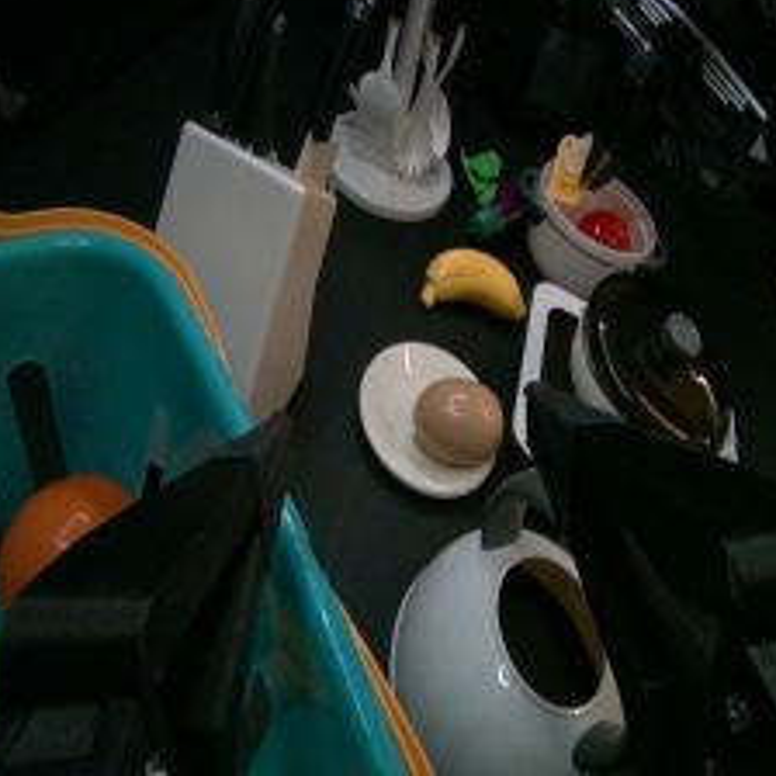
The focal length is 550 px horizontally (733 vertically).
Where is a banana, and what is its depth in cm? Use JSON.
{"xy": [479, 278], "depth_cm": 40.3}
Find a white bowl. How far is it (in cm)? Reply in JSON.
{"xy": [562, 254], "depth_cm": 44.1}
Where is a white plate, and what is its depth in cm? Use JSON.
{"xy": [389, 389], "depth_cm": 34.6}
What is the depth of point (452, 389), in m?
0.319
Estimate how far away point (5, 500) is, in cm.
22.4
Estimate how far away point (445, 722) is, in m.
0.210
